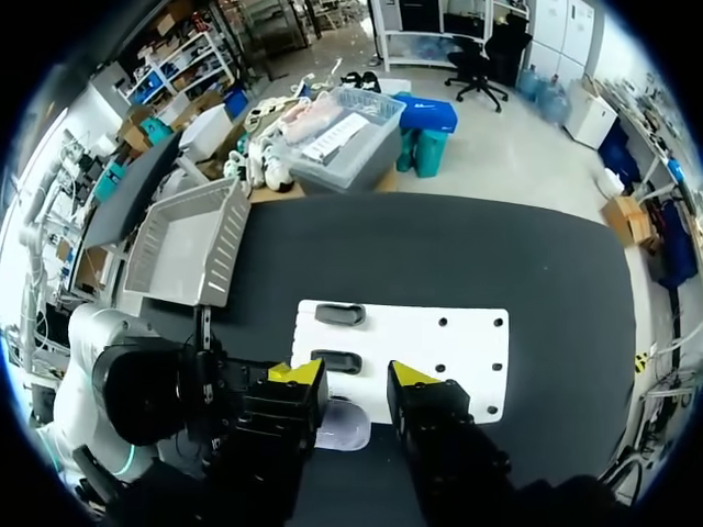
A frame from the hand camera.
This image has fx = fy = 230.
depth order the point at [311, 197] vs the point at [375, 265] - farther: point at [311, 197]
nearer the camera, the point at [272, 123] or the point at [354, 187]: point at [354, 187]
depth at the point at [210, 418] (mm): 118
distance camera to the point at [432, 142] (mm): 1008
